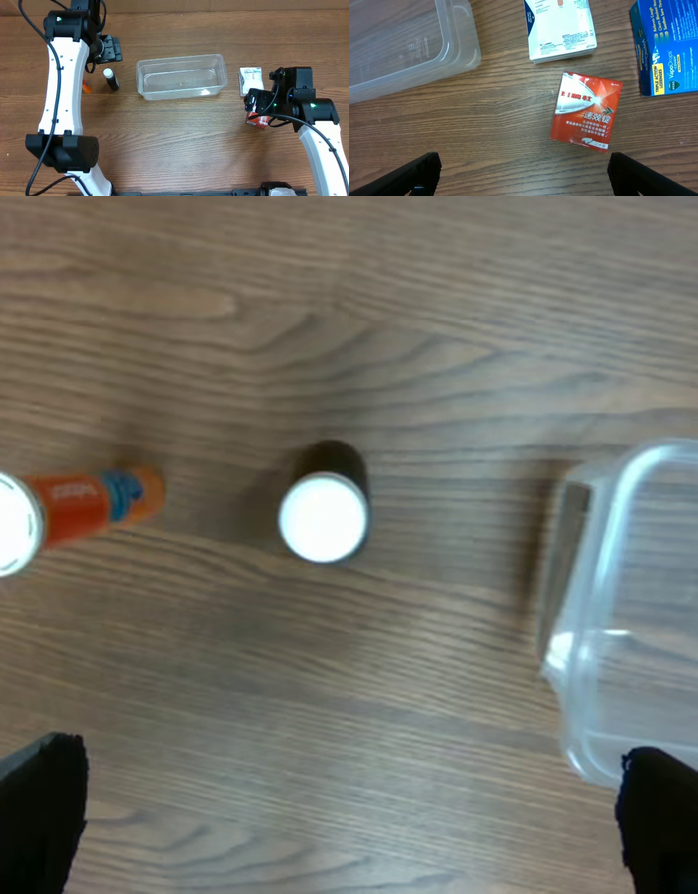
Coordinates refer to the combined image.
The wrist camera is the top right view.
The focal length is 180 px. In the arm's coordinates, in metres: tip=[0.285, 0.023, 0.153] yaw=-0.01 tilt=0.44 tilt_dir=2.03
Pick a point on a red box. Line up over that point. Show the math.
Red box: at (586, 111)
Spot straight below the gripper: (546, 117)
Offset right in the picture ≈ 0.050 m
Offset up in the picture ≈ 0.014 m
Picture right, in the arm's axes = (cos(yaw), sin(yaw)) = (cos(-0.01), sin(-0.01)) = (1.000, -0.010)
Picture up, in the arm's axes = (-sin(yaw), cos(yaw)) = (0.010, 1.000)
Move = offset right × picture right + offset up × picture up = 0.050 × (1.000, -0.010) + 0.014 × (0.010, 1.000) = (0.050, 0.013) m
Goal = tip + move = (0.285, 0.023) + (0.050, 0.013) = (0.335, 0.036) m
Distance to move = √(0.050² + 0.013²) = 0.052 m
Lined up before moving (within 0.02 m)? 0.052 ≥ 0.02, so no
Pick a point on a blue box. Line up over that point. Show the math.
Blue box: at (668, 46)
Spot straight below the gripper: (546, 117)
Offset right in the picture ≈ 0.133 m
Offset up in the picture ≈ 0.086 m
Picture right, in the arm's axes = (cos(yaw), sin(yaw)) = (cos(-0.01), sin(-0.01)) = (1.000, -0.010)
Picture up, in the arm's axes = (-sin(yaw), cos(yaw)) = (0.010, 1.000)
Move = offset right × picture right + offset up × picture up = 0.133 × (1.000, -0.010) + 0.086 × (0.010, 1.000) = (0.134, 0.085) m
Goal = tip + move = (0.285, 0.023) + (0.134, 0.085) = (0.419, 0.108) m
Distance to move = √(0.134² + 0.085²) = 0.159 m
Lined up before moving (within 0.02 m)? 0.159 ≥ 0.02, so no
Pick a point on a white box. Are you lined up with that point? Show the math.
White box: at (560, 27)
Spot straight below the gripper: (546, 117)
Offset right in the picture ≈ 0.020 m
Offset up in the picture ≈ 0.114 m
Picture right, in the arm's axes = (cos(yaw), sin(yaw)) = (cos(-0.01), sin(-0.01)) = (1.000, -0.010)
Picture up, in the arm's axes = (-sin(yaw), cos(yaw)) = (0.010, 1.000)
Move = offset right × picture right + offset up × picture up = 0.020 × (1.000, -0.010) + 0.114 × (0.010, 1.000) = (0.021, 0.114) m
Goal = tip + move = (0.285, 0.023) + (0.021, 0.114) = (0.306, 0.137) m
Distance to move = √(0.021² + 0.114²) = 0.116 m
Lined up (within 0.02 m)? 0.116 ≥ 0.02, so no
